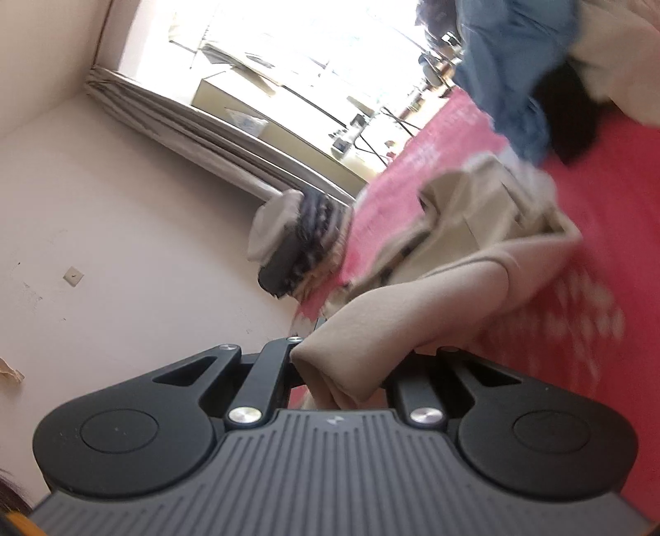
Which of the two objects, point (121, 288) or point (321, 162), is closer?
point (121, 288)

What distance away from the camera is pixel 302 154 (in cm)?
210.1

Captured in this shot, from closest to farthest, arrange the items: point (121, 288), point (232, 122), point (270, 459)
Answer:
1. point (270, 459)
2. point (121, 288)
3. point (232, 122)

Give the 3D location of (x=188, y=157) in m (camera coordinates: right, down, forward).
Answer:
(-0.930, -0.608, 1.713)

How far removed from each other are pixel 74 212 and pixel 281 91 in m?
1.936

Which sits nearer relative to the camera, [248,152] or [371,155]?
[248,152]

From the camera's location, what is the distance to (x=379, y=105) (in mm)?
2002

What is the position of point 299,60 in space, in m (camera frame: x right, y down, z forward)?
(-0.408, -2.123, 2.879)

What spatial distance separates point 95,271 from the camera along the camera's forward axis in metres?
1.160

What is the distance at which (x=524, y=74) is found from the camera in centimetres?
25.9

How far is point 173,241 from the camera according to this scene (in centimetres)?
152.7

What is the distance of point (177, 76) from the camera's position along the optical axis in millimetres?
2177

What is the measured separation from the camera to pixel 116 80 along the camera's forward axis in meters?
1.445

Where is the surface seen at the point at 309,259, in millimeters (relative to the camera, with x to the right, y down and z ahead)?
(-67, 13, 775)

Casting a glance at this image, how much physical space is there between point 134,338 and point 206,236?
29.10 inches

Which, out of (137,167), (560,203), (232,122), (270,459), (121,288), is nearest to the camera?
(270,459)

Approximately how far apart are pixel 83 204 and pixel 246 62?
1.773m

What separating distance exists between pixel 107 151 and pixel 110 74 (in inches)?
23.36

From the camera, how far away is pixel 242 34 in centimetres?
259.4

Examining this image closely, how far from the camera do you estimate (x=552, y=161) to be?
286mm

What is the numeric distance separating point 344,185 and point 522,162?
1.950 meters

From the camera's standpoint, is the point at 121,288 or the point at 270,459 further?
the point at 121,288

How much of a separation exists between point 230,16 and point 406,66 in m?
1.963
